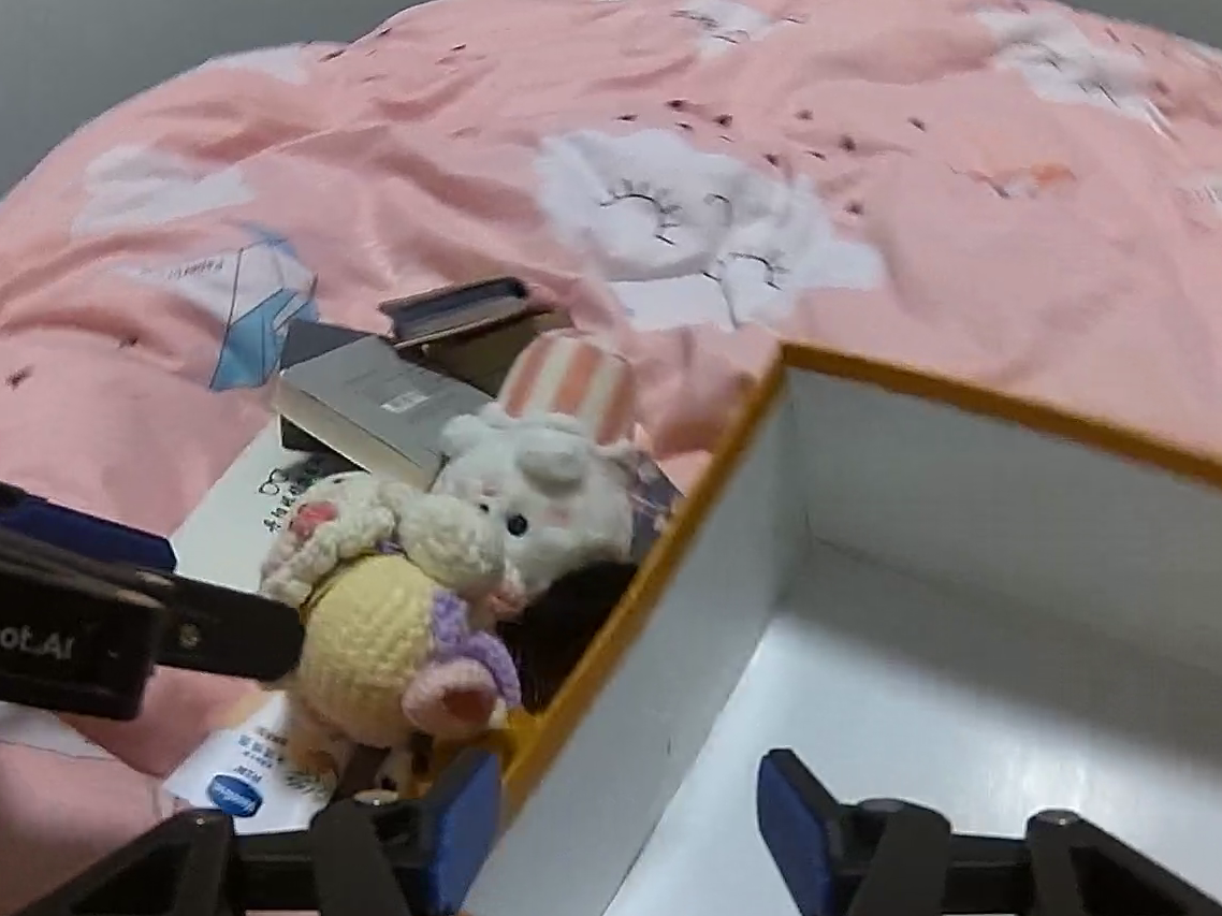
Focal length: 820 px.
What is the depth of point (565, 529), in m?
0.269
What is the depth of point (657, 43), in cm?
57.6
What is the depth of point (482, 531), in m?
0.231
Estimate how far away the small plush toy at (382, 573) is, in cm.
24.2
